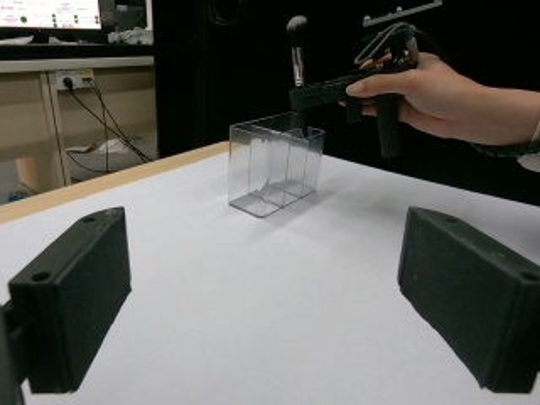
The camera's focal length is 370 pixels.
I wonder if pixel (385, 183) is further away from the camera than pixel (476, 365). Return a boolean.
=> True
Tell me how far it is between pixel (289, 205) and pixel (539, 353). Reply in plain English.
=> That's roughly 41.2 cm.
What is the distance between pixel (64, 378) and pixel (238, 169), measured point to point? Reply in plain English.
=> Approximately 38.0 cm.
Pixel (289, 205) or pixel (64, 378): which one is farther away from the camera? Reply in plain English.
=> Probably pixel (289, 205).
how far pixel (385, 183) from pixel (108, 110)
Reply in plain English.
=> 147.5 cm
